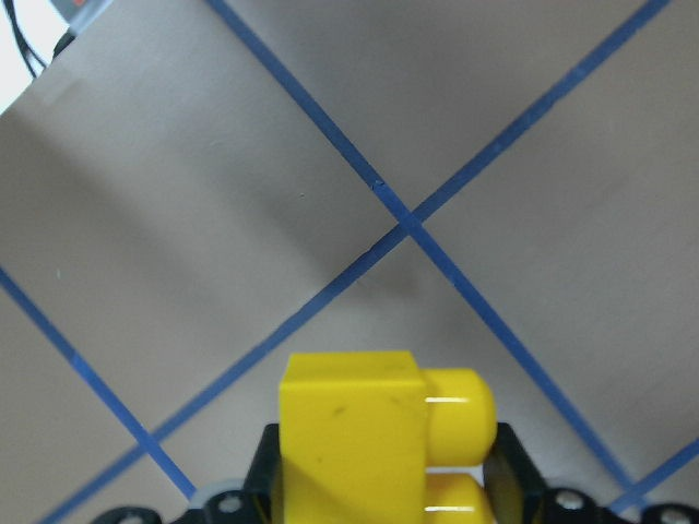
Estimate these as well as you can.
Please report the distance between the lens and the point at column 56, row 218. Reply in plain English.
From where the picture was taken, the point at column 56, row 218 is about 13.6 in away.
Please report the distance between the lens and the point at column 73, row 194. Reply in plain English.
From where the picture was taken, the point at column 73, row 194 is about 13.5 in away.
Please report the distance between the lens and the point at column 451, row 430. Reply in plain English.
From where the picture was taken, the point at column 451, row 430 is about 5.2 in away.
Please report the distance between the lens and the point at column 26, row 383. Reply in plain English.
From where the picture was taken, the point at column 26, row 383 is about 14.1 in away.
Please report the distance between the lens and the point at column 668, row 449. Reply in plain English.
From where the picture was taken, the point at column 668, row 449 is about 13.4 in away.
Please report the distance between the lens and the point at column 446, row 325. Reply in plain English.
From where the picture was taken, the point at column 446, row 325 is about 13.3 in away.
